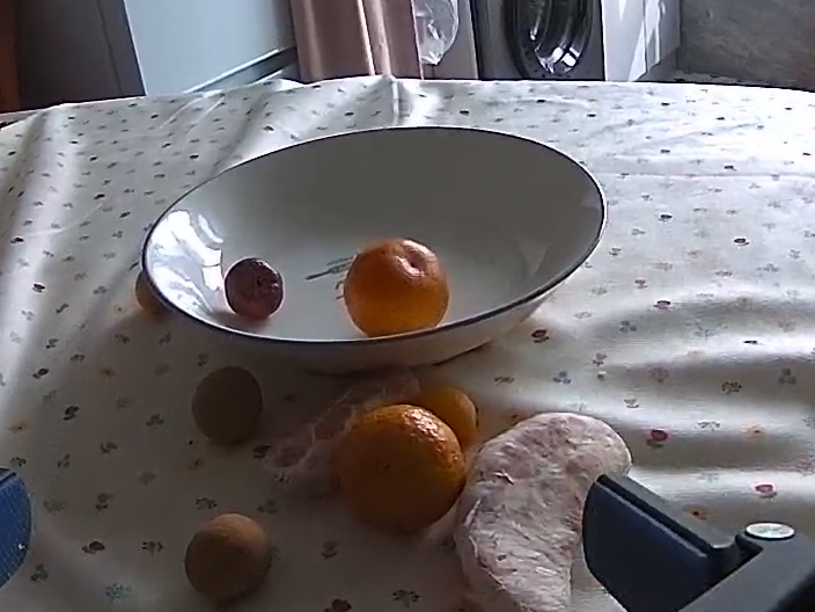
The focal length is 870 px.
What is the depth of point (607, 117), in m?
0.552
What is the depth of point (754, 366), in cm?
30.1
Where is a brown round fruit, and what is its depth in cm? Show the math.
Position in the image: (229, 554)
Opposite edges: (191, 539), (265, 576)
Size in the image = √((265 − 191)² + (576 − 539)²) = 83 px
Real size ≈ 2.6 cm
Distance = focal length × real size ÷ size in the image = 870 × 2.6 ÷ 83 = 27.3 cm
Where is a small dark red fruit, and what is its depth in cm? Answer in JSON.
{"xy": [255, 292], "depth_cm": 37.8}
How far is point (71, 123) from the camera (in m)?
0.728
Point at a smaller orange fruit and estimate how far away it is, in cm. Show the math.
Position in the image: (396, 286)
Opposite edges: (342, 296), (446, 276)
Size in the image = √((446 − 342)² + (296 − 276)²) = 106 px
Real size ≈ 4.2 cm
Distance = focal length × real size ÷ size in the image = 870 × 4.2 ÷ 106 = 34.5 cm
